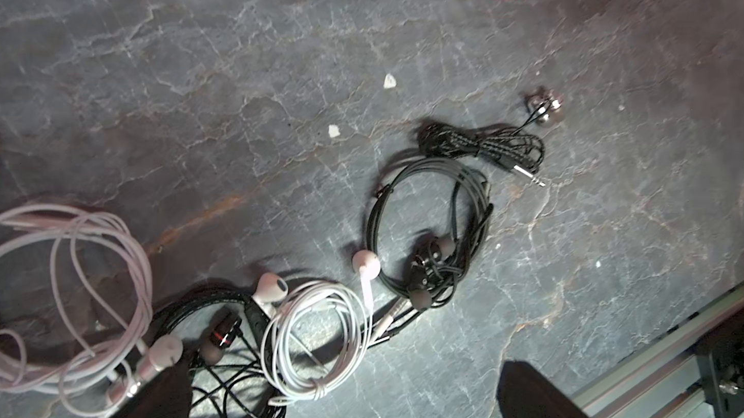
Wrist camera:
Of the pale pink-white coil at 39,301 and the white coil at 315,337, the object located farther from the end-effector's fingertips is the pale pink-white coil.
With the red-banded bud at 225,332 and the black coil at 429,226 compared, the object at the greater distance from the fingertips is the black coil.
